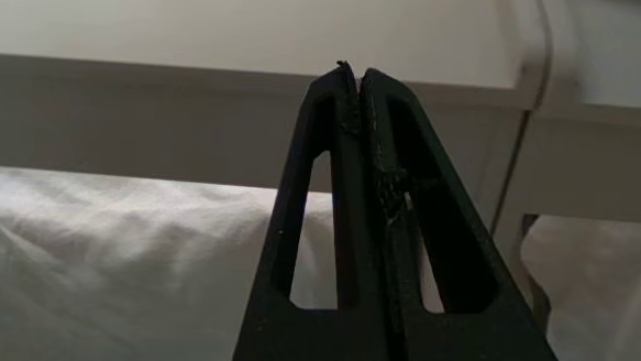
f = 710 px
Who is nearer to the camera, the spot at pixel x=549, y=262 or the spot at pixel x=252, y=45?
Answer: The spot at pixel x=252, y=45
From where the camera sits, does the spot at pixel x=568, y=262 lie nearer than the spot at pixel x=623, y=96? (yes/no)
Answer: No
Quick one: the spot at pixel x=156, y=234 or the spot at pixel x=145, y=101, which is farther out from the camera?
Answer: The spot at pixel x=156, y=234
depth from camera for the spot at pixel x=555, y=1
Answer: 413 mm
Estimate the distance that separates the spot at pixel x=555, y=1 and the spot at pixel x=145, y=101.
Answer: 246 mm
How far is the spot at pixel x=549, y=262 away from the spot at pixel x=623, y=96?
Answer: 429 mm
